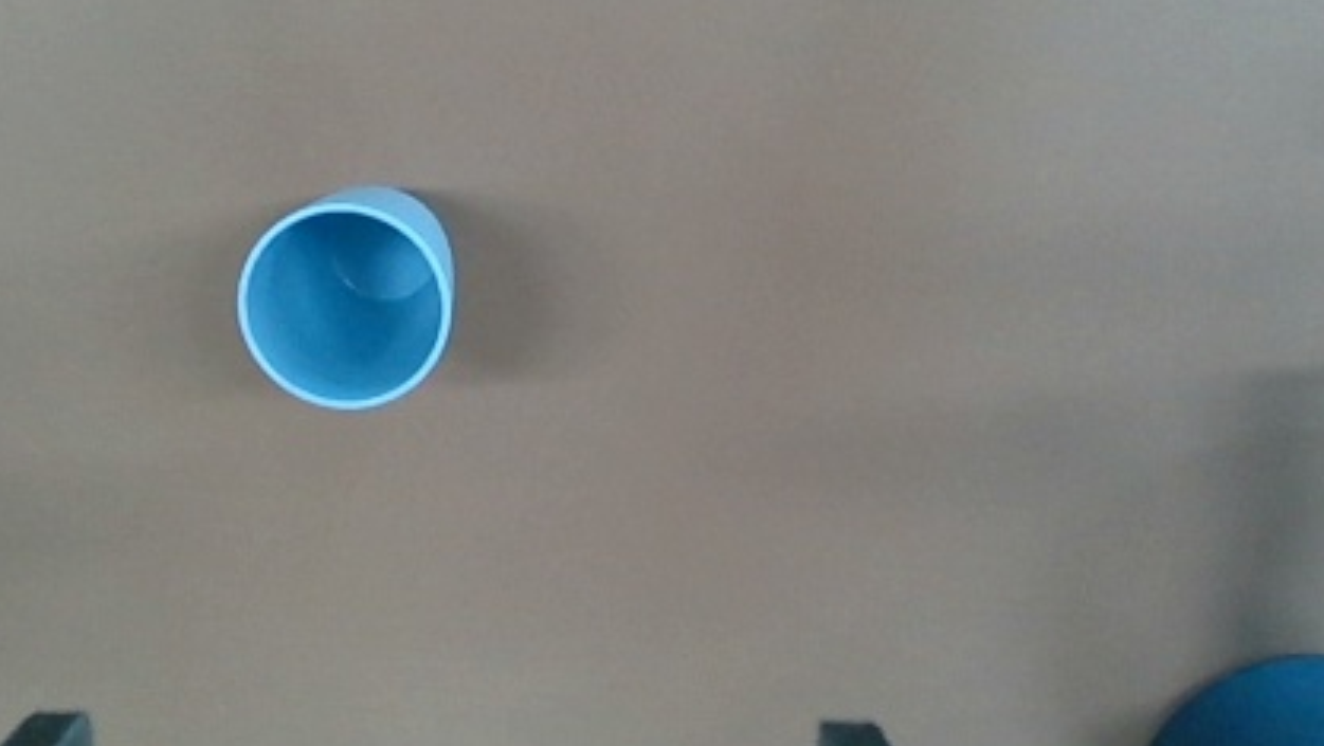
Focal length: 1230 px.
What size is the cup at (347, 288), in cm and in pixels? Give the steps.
Physical size ≈ 8.3 cm
Edge pixels: (347, 188), (347, 407)
Size in pixels = 407 - 188 = 219 px
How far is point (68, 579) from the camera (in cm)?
59.7
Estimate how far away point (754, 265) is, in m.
0.552
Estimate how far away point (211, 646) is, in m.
0.605
